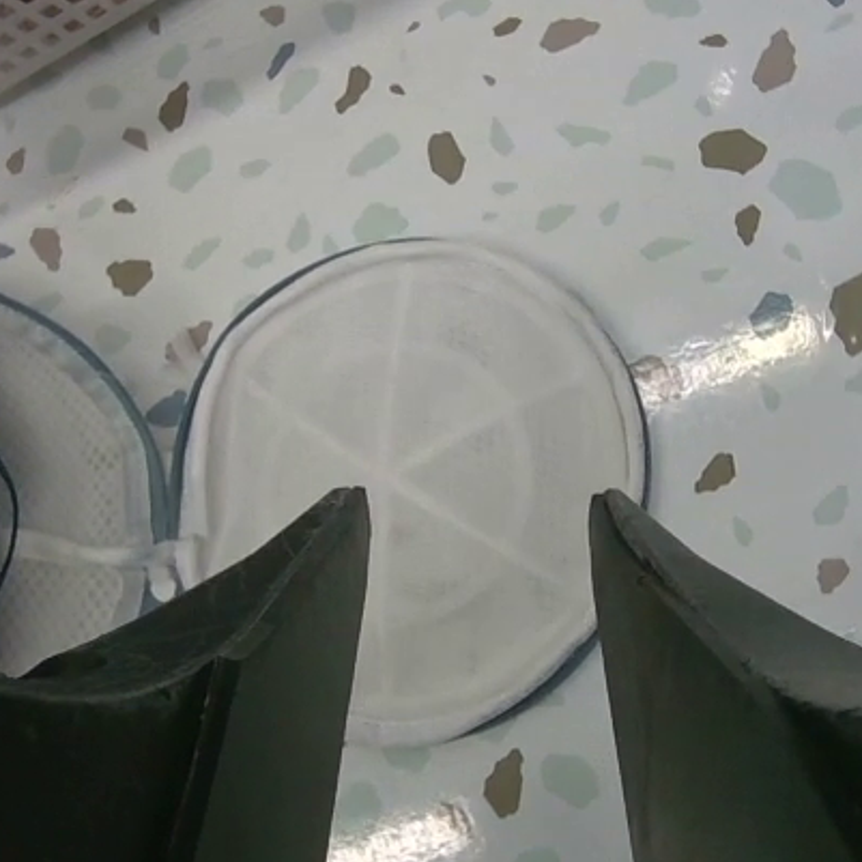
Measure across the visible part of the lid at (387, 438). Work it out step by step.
True size ≈ 15.7 cm
Opposite edges: (260, 302), (579, 642)
Apparent size = √((579 - 260)² + (642 - 302)²) = 466 px
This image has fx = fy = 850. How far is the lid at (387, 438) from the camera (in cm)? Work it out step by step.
Depth = focal length · true size / apparent size = 850 · 15.7 / 466 = 28.6 cm
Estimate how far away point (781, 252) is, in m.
0.27
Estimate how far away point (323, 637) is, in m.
0.11
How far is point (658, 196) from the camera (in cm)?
28.3
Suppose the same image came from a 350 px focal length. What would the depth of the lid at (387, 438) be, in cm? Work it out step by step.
Depth = focal length · true size / apparent size = 350 · 15.7 / 466 = 11.8 cm
